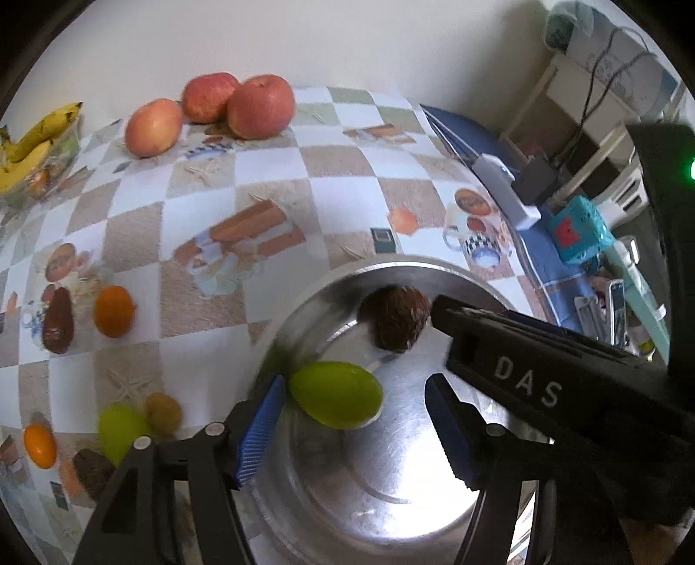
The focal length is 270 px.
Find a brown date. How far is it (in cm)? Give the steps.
Location: (397, 319)
Edges: (375, 345), (409, 286)
Size in pixels = sqrt((409 - 375)^2 + (345 - 286)^2) = 68 px
Physical size ≈ 4.8 cm
Depth = focal length * physical size / size in pixels = 270 * 4.8 / 68 = 19.1 cm
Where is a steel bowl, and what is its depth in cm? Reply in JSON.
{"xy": [391, 512], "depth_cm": 14.1}
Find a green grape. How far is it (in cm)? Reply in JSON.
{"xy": [335, 394], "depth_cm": 13.5}
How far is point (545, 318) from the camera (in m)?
0.24
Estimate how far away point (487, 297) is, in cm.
19.2
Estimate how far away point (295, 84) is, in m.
0.30
